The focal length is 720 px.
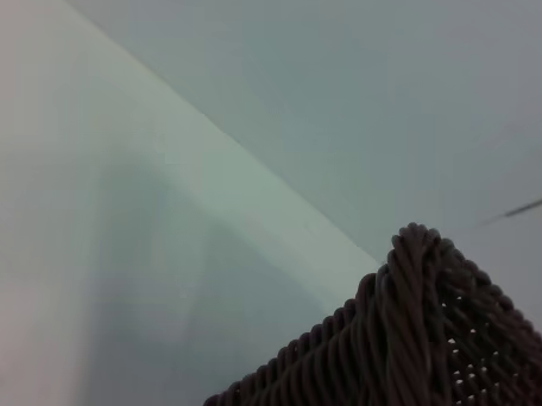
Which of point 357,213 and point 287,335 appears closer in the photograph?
point 287,335

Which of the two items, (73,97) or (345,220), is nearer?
(73,97)

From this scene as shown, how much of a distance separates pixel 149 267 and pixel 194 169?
106 millimetres

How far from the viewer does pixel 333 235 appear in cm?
62.7

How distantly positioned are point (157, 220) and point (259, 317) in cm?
9.6

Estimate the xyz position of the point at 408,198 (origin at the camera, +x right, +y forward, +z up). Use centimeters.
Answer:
(11.8, 63.2, 0.4)

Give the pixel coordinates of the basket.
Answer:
(421, 373)

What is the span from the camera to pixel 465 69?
0.508 meters

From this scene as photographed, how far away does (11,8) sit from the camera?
360mm

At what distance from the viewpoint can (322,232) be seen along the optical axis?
60.7 centimetres

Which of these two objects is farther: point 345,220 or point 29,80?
point 345,220

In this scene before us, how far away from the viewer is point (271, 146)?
21.57 inches

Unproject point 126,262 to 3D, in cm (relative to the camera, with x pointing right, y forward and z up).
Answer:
(-7.0, 34.9, -2.9)

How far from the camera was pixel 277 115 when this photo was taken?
522 mm

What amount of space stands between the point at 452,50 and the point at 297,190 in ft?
0.570

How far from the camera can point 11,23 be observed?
1.163 ft

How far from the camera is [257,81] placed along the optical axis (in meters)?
0.490

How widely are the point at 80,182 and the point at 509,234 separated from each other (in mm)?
481
